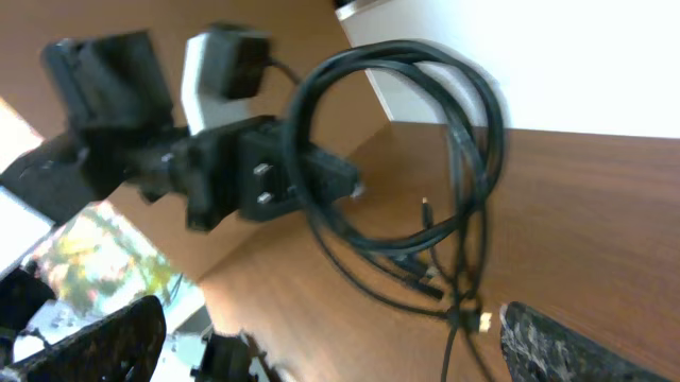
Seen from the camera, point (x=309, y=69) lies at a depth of 40.1 inches.
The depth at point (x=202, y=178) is 8.6 inches.
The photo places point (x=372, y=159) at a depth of 40.9 inches.
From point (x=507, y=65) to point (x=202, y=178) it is 28.1 inches.
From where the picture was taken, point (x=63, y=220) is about 11.1 inches away.
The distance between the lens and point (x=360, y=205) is 34.6 inches.
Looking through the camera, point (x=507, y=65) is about 28.3 inches away.
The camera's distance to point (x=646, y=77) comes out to 21.4 inches.
